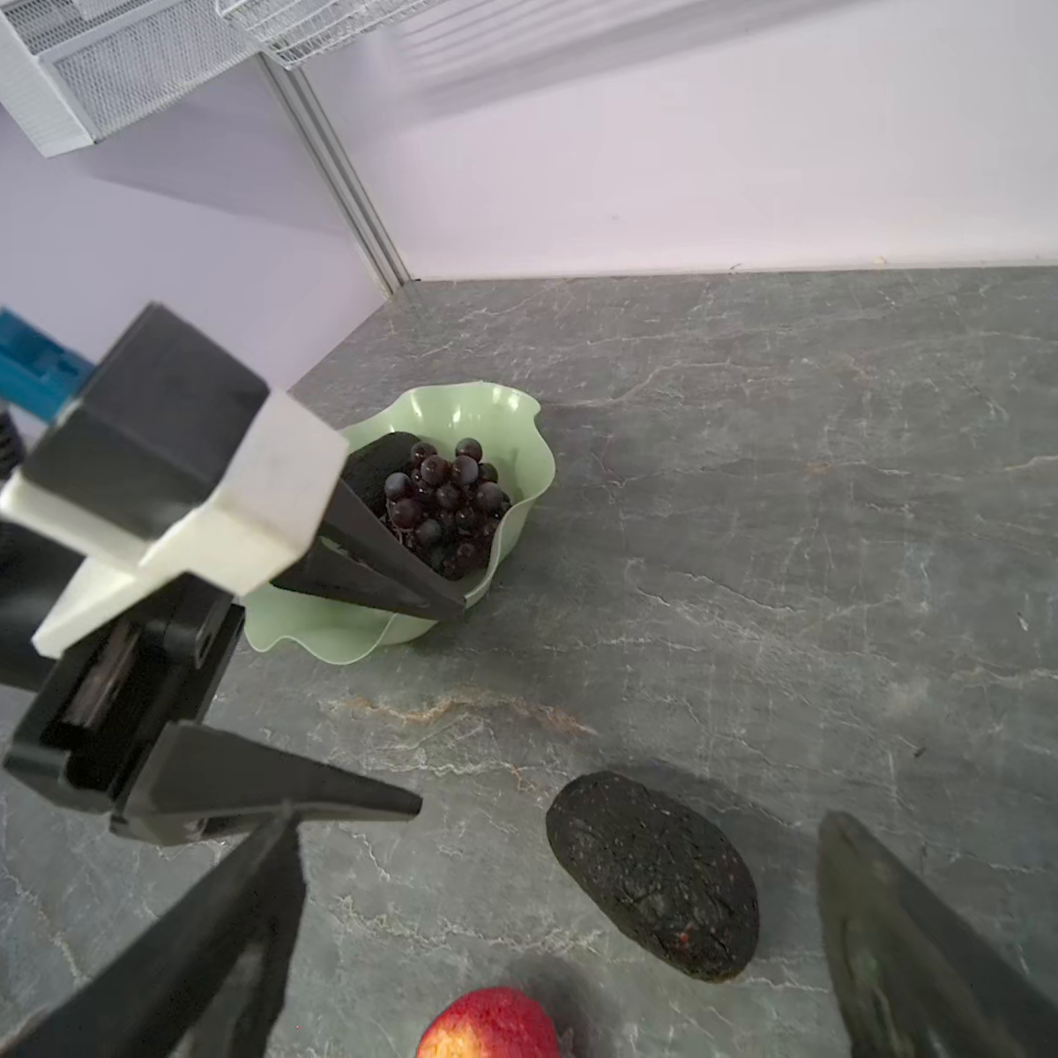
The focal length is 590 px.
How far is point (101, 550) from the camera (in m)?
0.118
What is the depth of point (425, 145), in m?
0.698
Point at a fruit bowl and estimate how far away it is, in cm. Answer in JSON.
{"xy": [473, 409], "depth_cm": 44.8}
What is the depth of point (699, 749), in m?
0.278
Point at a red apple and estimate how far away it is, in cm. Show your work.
Position in the image: (491, 1023)
Opposite edges: (433, 1022), (550, 1022)
Span in the image = 550 − 433 = 117 px
True span ≈ 4.1 cm
Distance from the camera = focal length × true span ÷ span in the image = 590 × 4.1 ÷ 117 = 20.7 cm
